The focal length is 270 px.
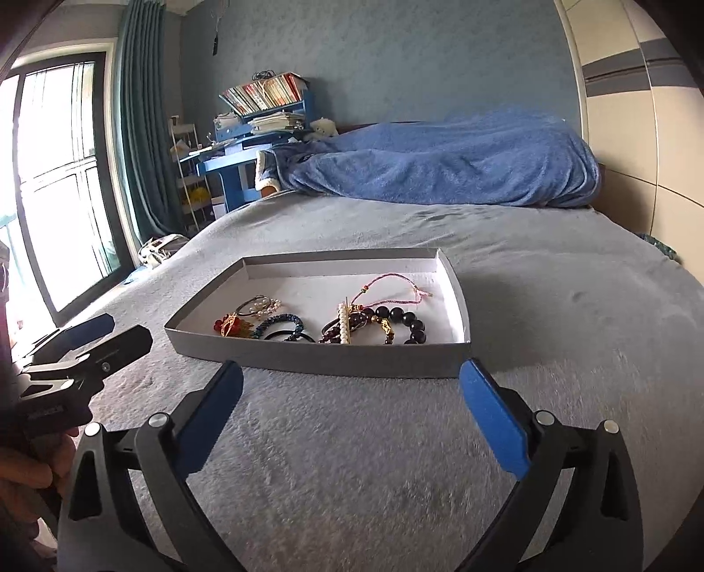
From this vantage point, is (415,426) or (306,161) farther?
(306,161)

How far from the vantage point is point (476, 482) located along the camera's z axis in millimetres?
116

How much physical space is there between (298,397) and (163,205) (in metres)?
2.12

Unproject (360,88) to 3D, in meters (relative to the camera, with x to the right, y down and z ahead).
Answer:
(0.074, -1.310, 1.420)

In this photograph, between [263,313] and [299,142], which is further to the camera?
[299,142]

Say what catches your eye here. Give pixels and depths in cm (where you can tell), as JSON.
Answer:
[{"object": "teal curtain", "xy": [137, 132]}, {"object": "blue beaded bracelet", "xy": [280, 318]}, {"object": "pink cord bracelet", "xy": [396, 286]}, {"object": "rumpled blue blanket", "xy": [440, 163], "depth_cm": 84.9}, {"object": "shallow grey box lid", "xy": [317, 359], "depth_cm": 20.5}, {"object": "dark bead bracelet", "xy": [407, 324]}]

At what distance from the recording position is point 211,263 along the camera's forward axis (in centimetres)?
49.5

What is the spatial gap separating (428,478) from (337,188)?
100.1 cm

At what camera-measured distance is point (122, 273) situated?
5.032 ft

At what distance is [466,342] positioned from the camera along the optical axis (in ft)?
0.58

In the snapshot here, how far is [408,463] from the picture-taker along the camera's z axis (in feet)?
0.45

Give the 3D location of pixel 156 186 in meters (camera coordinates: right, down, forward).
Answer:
(-1.450, -0.771, 1.560)

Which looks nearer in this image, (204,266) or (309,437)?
(309,437)

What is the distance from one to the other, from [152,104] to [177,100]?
15.42 inches

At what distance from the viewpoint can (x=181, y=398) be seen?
0.637 ft

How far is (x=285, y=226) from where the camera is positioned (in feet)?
2.23

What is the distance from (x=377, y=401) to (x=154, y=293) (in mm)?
422

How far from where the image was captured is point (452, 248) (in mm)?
441
